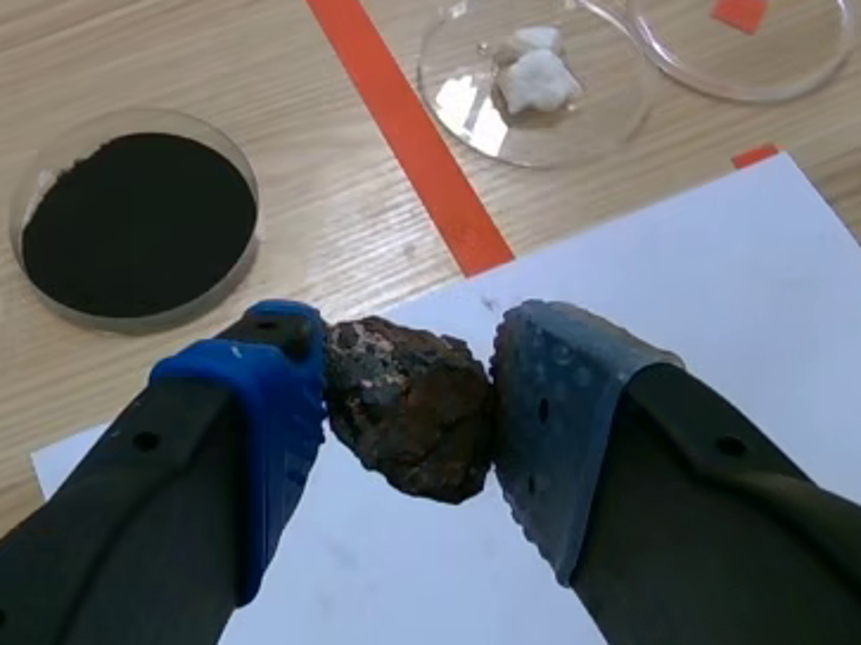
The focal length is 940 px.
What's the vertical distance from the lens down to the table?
28.5 cm

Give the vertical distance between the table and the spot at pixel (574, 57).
0.0 cm

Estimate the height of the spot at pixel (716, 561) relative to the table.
18.8 cm

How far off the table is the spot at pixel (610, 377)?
17.8 cm

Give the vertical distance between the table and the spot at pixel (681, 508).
18.3 cm

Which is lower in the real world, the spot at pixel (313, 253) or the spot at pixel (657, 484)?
the spot at pixel (313, 253)

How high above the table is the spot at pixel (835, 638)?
20.2 cm

